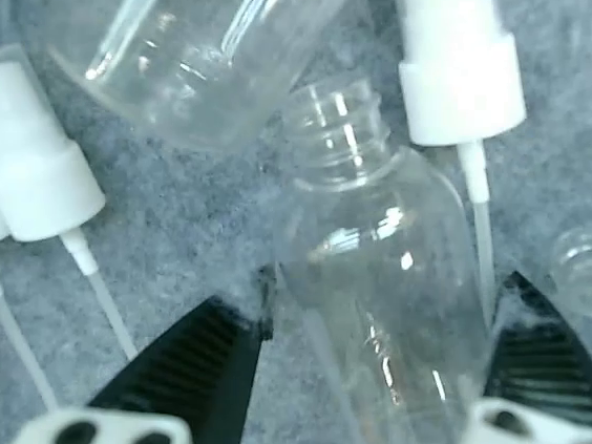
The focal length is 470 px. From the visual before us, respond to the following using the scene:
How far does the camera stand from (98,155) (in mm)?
120

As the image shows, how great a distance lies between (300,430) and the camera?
167 mm

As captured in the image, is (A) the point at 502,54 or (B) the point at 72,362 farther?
(B) the point at 72,362

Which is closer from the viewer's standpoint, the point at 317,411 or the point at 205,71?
the point at 205,71

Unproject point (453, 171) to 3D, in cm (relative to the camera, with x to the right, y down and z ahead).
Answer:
(3.9, -1.2, 11.6)

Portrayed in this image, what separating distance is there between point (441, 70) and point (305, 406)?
11.8 cm

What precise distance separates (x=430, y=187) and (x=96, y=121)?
3.26 inches

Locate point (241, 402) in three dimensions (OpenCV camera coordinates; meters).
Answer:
(-0.012, 0.040, 0.105)

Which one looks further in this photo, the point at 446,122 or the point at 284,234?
the point at 284,234

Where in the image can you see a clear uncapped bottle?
(390, 263)

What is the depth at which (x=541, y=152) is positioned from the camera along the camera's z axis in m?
0.11

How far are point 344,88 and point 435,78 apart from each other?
0.02m

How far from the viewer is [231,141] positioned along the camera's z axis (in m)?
0.12

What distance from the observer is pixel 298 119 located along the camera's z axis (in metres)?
0.11

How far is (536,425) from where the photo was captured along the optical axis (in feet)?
0.24

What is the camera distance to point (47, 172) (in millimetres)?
105

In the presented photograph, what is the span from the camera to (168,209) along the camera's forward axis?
12.6 centimetres

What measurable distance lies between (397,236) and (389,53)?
42mm
